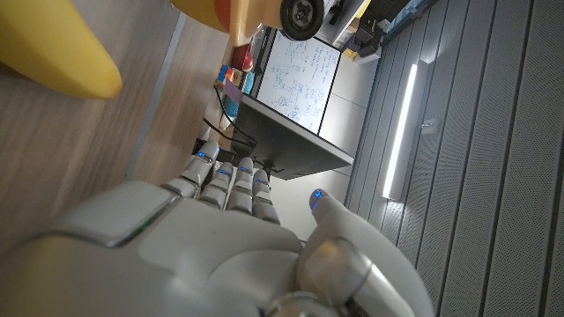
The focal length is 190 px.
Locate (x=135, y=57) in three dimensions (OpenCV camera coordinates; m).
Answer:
(-0.130, -0.089, 0.178)

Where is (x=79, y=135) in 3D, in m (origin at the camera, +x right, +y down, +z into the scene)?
(-0.146, -0.019, 0.144)

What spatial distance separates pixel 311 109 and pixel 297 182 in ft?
2.587

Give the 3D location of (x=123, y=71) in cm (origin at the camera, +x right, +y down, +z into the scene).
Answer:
(-13.3, -7.3, 16.9)

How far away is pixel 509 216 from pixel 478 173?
0.269 m

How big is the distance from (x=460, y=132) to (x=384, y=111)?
89.4cm

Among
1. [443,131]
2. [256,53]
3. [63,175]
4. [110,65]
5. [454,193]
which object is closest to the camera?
[110,65]

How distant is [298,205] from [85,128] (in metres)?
2.261

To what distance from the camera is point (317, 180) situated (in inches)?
93.54

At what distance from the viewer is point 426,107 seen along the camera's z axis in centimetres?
170.3

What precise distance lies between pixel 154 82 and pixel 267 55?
1973 mm

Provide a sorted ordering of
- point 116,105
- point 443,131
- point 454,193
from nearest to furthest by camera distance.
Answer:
1. point 116,105
2. point 454,193
3. point 443,131

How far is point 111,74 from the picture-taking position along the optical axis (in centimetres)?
11.2

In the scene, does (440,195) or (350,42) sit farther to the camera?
(350,42)

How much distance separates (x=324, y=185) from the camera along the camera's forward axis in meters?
2.397

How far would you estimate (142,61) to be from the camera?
0.189m

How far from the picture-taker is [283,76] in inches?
79.33

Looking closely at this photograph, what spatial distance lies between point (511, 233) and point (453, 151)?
56.8 cm

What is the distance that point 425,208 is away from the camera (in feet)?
4.849

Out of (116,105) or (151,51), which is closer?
(116,105)

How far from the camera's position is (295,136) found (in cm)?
56.3

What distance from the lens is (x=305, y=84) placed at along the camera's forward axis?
2071 mm

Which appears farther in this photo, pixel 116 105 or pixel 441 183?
pixel 441 183
